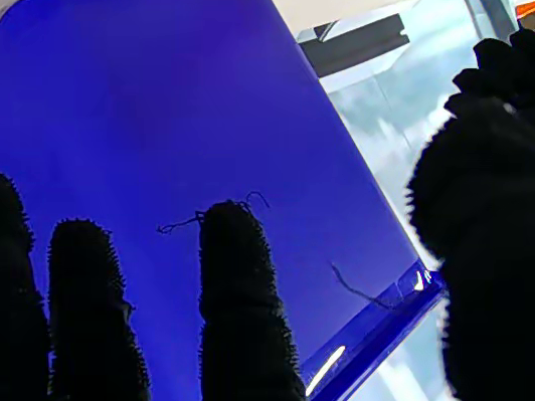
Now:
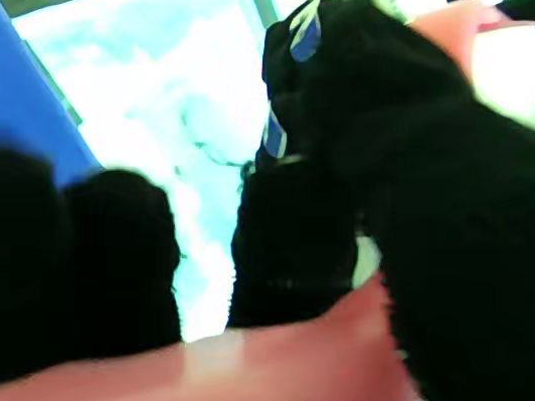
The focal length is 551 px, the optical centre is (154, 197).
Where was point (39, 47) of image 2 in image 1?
hidden
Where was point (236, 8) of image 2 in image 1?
hidden
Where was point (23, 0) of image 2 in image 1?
hidden
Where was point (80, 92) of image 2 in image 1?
hidden
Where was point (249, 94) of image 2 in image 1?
hidden
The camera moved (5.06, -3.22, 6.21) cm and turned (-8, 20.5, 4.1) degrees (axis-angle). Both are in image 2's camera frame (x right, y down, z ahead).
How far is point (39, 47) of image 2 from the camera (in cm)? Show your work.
Same point in image 1: hidden, so can't triangulate
Estimated depth ~ 68.4 cm
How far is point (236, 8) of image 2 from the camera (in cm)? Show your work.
Same point in image 1: hidden, so can't triangulate
Estimated depth ~ 102.1 cm
